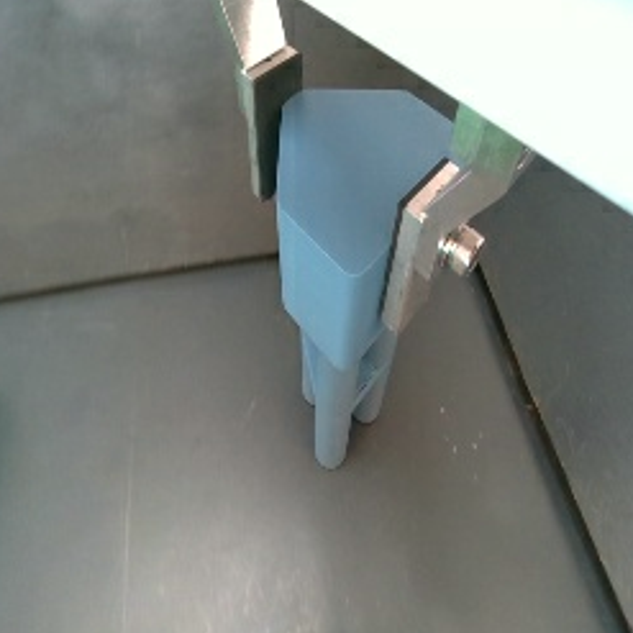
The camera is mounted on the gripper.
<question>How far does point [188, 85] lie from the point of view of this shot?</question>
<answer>27.3 cm</answer>
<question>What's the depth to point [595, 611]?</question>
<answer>20.8 cm</answer>
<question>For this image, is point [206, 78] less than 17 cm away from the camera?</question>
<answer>nope</answer>
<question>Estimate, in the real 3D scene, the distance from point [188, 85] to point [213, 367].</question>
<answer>14.6 cm</answer>
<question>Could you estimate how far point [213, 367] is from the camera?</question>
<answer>26.8 cm</answer>
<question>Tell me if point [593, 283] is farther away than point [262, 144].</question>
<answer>yep</answer>
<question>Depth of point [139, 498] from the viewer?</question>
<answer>23.0 cm</answer>
